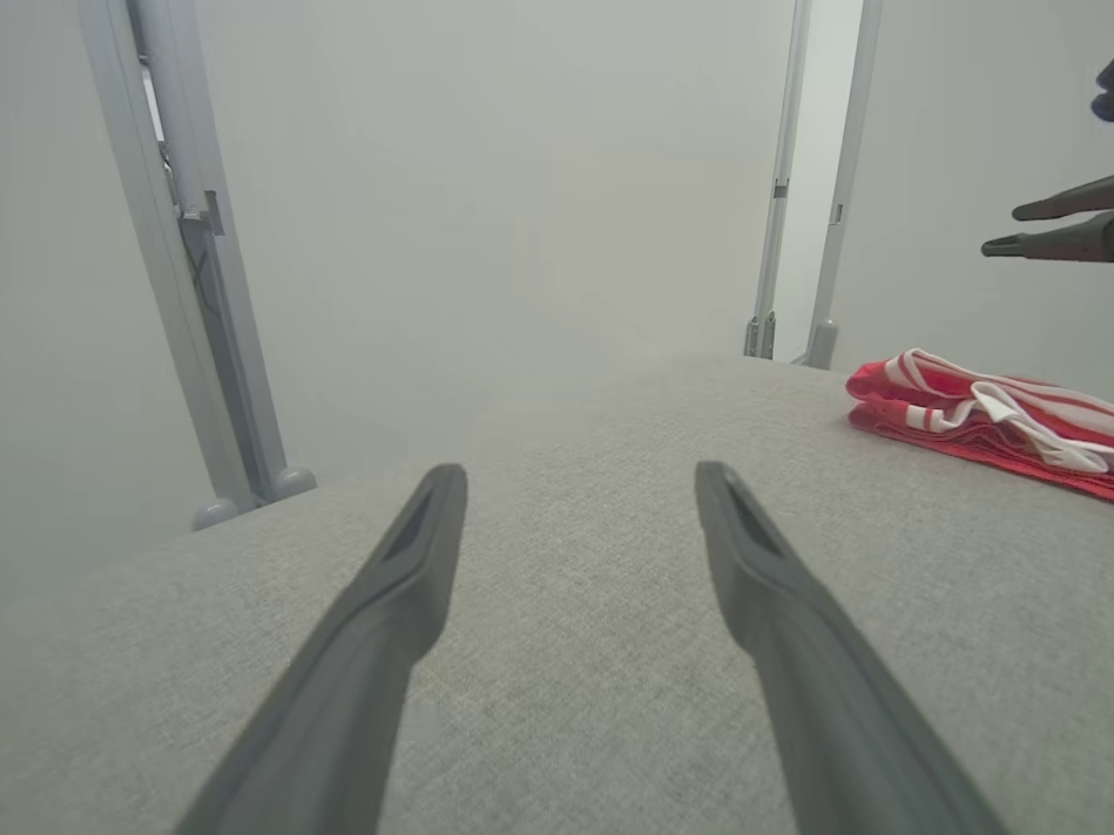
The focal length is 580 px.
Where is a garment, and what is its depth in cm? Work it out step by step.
Position in the image: (1010, 422)
Opposite edges: (1042, 480), (1068, 390)
Size in the image = sqrt((1068 - 1042)^2 + (480 - 390)^2) = 94 px
True size: about 4.9 cm
Depth = focal length * true size / size in the image = 580 * 4.9 / 94 = 30.2 cm
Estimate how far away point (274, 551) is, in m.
0.240
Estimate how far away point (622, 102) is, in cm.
74.1
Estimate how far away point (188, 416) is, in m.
0.484
